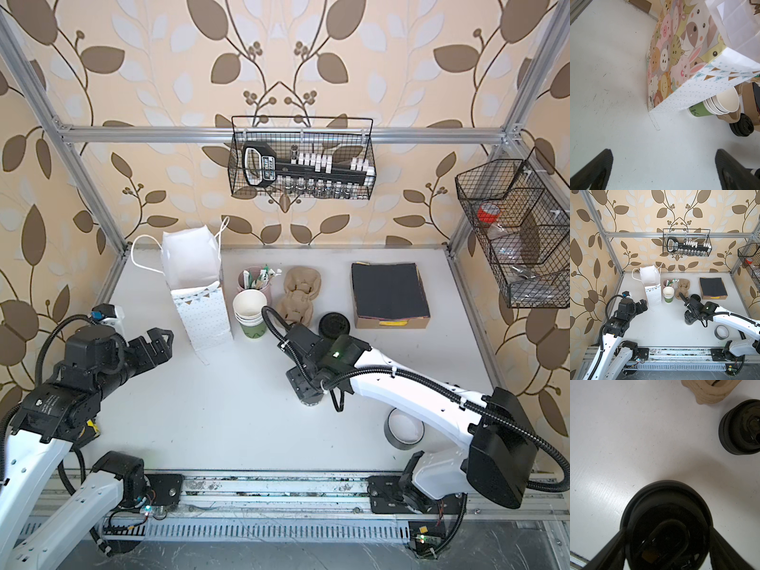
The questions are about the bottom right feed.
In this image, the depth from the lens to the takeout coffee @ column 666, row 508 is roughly 8.4 cm.
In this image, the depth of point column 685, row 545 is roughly 8.5 cm.
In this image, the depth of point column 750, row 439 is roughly 17.7 cm.
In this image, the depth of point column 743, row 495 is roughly 22.6 cm.
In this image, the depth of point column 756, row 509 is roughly 22.9 cm.
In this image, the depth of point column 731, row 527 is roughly 22.8 cm.
